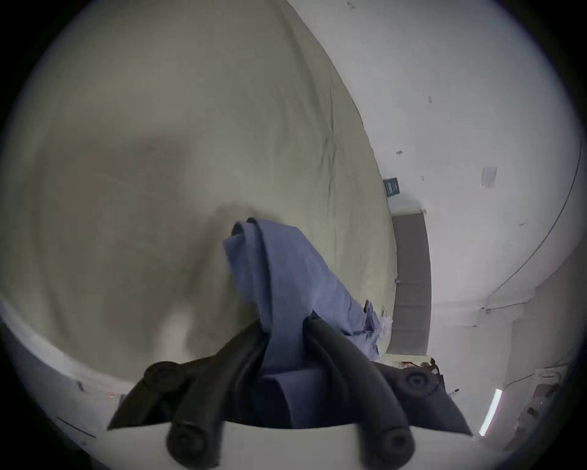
Along the viewing direction, how far away is the surface at <174, 158>? Measure in cm. Digits only. -> 10.8
Let me know the depth of the surface at <267, 215>. Measure in cm. Digits only. -> 19.1
Which of the two, the surface at <337, 197> or the surface at <432, 158>, is further from the camera? -> surface at <432, 158>
